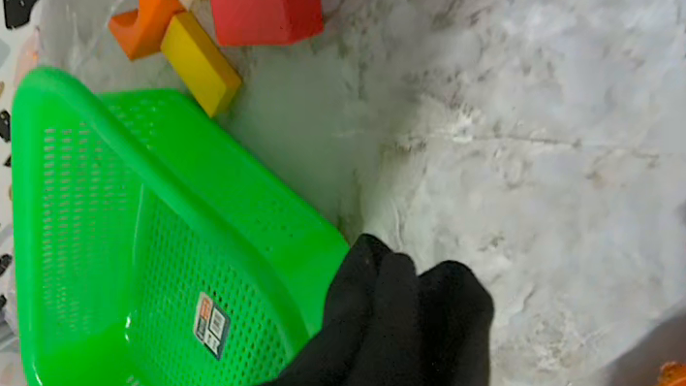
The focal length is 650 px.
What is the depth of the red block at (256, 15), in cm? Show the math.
True size ≈ 6.1 cm
Edges: (214, 21), (321, 7)
Apparent size = √((321 − 214)² + (21 − 7)²) = 108 px
Depth = focal length × true size / apparent size = 650 × 6.1 / 108 = 36.7 cm
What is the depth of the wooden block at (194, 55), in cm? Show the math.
True size ≈ 6.2 cm
Edges: (171, 21), (229, 104)
Apparent size = √((229 − 171)² + (104 − 21)²) = 101 px
Depth = focal length × true size / apparent size = 650 × 6.2 / 101 = 39.9 cm
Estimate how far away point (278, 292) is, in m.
0.31
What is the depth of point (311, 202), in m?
0.41
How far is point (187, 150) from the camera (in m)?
0.40
